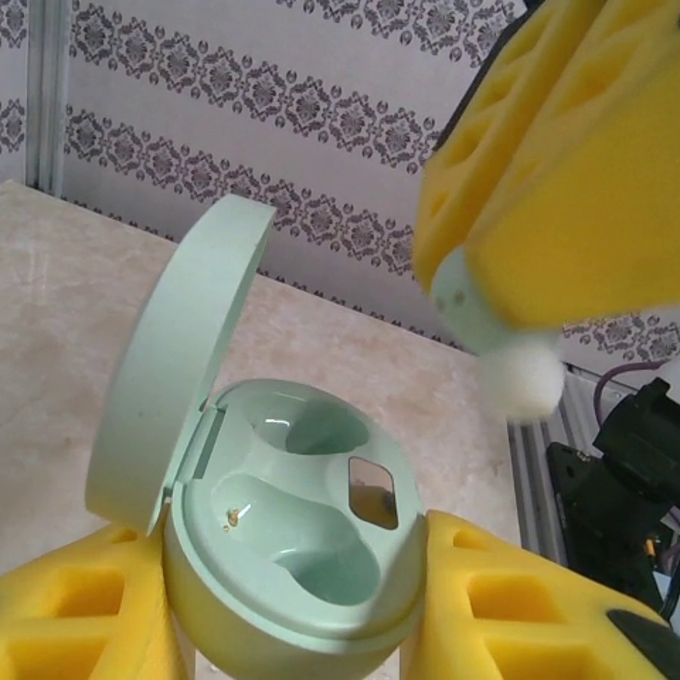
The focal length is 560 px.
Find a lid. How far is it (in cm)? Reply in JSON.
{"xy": [162, 383], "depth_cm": 6.8}
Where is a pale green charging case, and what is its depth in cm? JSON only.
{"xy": [288, 587], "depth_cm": 6.8}
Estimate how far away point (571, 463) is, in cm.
55.4
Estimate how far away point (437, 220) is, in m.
0.093
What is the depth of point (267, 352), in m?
0.587
